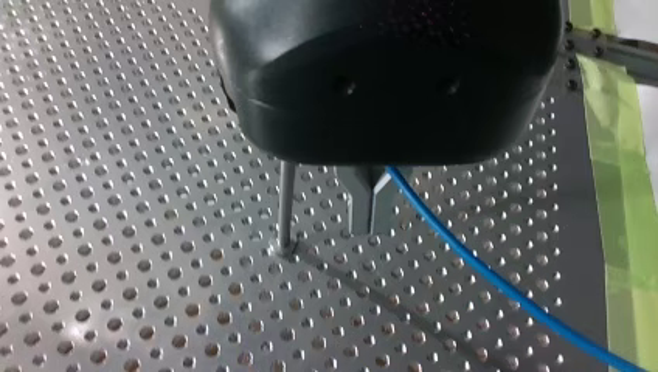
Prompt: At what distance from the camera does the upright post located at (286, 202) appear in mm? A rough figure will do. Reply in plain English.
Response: From the look of it, the upright post located at (286, 202) is 273 mm from the camera.

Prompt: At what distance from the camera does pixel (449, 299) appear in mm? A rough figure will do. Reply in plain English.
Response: From the look of it, pixel (449, 299) is 315 mm from the camera.

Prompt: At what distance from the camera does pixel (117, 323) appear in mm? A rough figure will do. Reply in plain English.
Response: From the look of it, pixel (117, 323) is 285 mm from the camera.

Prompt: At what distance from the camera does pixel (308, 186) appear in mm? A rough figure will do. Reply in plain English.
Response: From the look of it, pixel (308, 186) is 350 mm from the camera.

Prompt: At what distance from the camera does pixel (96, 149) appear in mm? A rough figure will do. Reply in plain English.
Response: From the look of it, pixel (96, 149) is 346 mm from the camera.

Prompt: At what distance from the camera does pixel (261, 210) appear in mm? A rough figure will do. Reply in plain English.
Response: From the look of it, pixel (261, 210) is 336 mm from the camera.

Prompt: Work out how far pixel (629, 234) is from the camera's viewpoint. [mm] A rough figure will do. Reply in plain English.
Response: In this image, the depth of pixel (629, 234) is roughly 360 mm.

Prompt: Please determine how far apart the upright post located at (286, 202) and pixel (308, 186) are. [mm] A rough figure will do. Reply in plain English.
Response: The straight-line distance between the upright post located at (286, 202) and pixel (308, 186) is 78 mm.

